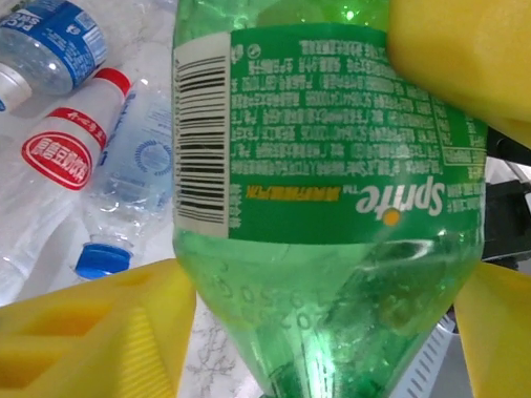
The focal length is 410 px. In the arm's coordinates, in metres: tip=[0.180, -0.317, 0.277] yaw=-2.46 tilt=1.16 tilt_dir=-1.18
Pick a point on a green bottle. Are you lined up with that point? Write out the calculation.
Green bottle: pixel (322, 166)
Going straight down, the gripper lands at: (324, 281)
Offset right in the picture ≈ -0.023 m
Offset up in the picture ≈ 0.006 m
Picture right, in the arm's axes = (cos(yaw), sin(yaw)) = (cos(-2.46), sin(-2.46)) = (-0.777, -0.630)
Picture up, in the arm's axes = (-sin(yaw), cos(yaw)) = (0.630, -0.777)
Move = offset right * picture right + offset up * picture up = -0.023 * (-0.777, -0.630) + 0.006 * (0.630, -0.777) = (0.022, 0.010) m
Target = tip + move = (0.180, -0.317) + (0.022, 0.010) = (0.202, -0.307) m
Length of the move = sqrt(0.022^2 + 0.010^2) = 0.024 m
Lined up (within 0.02 m)? 0.024 >= 0.02, so no
